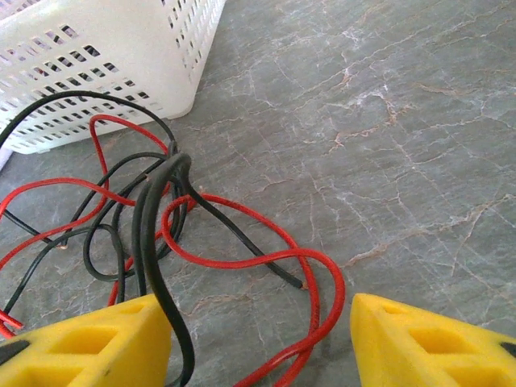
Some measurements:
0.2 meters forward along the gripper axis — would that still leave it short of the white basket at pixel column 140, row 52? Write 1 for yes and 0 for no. 0
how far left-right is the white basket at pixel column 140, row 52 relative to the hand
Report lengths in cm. left 7.0 centimeters
